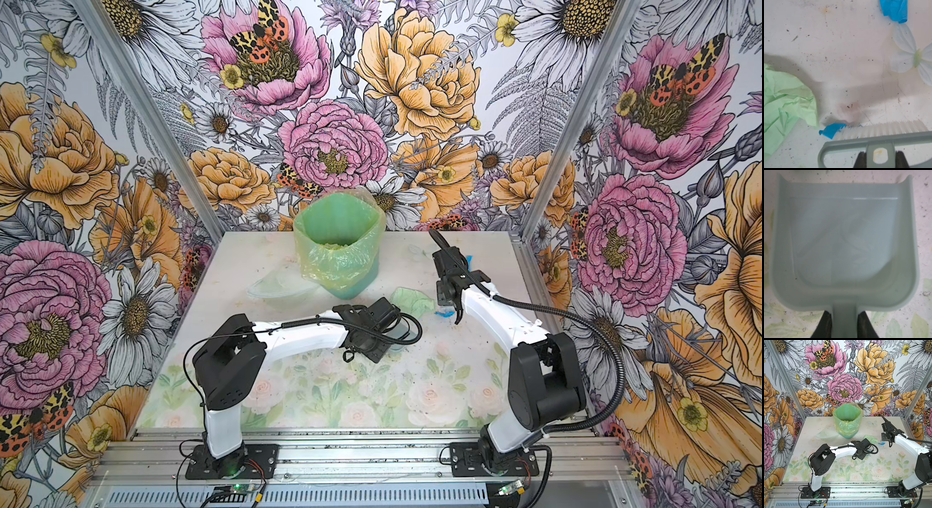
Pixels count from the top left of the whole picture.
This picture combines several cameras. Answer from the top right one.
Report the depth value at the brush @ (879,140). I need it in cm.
10cm
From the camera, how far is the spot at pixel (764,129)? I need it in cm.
22cm
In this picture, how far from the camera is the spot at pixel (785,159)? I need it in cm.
22cm
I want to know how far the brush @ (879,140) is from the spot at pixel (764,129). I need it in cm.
17cm
